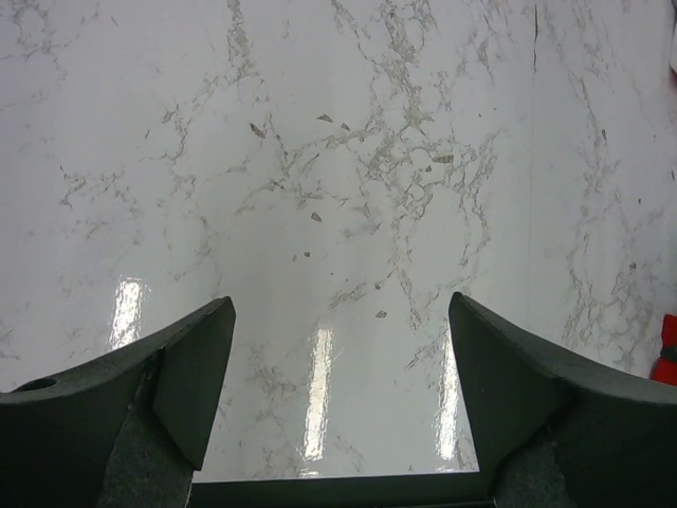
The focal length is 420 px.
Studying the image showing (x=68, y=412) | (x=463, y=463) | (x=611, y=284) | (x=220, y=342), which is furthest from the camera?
(x=611, y=284)

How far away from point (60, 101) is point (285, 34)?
0.189 meters

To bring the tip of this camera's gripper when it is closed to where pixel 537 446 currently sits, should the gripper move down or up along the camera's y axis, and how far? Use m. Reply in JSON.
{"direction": "down", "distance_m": 0.019}

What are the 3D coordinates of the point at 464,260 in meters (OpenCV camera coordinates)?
(0.119, 0.005, 0.410)

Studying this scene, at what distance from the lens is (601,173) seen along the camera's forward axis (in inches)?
19.33

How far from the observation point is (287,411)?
33.6 cm

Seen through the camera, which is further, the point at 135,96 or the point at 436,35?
the point at 436,35

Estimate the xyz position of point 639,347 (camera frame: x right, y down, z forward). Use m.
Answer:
(0.349, 0.109, 0.484)

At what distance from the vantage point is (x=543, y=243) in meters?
0.447

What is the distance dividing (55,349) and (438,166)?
35.5 centimetres

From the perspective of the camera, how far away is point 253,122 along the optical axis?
0.350 meters

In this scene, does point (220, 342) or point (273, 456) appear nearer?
point (220, 342)

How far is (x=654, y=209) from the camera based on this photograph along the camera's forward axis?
0.517m

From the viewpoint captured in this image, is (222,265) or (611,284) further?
(611,284)

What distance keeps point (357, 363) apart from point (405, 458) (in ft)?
0.321

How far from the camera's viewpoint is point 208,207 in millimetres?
330

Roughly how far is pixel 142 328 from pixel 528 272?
370 mm

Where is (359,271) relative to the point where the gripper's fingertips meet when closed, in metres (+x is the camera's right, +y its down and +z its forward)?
(0.015, -0.005, 0.220)

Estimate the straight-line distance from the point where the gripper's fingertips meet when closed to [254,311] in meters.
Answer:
0.200

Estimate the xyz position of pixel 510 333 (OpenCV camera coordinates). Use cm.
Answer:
(4.2, 2.0, 10.4)

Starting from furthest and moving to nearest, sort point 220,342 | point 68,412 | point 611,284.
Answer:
point 611,284
point 220,342
point 68,412

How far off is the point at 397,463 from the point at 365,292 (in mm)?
153

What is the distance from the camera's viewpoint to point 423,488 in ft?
1.220

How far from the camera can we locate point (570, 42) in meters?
0.496

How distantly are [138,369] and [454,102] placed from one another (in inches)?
16.41

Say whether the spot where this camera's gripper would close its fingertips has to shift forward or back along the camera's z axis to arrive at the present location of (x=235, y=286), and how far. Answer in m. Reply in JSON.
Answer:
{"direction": "forward", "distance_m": 0.182}

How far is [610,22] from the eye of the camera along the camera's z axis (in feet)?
1.725
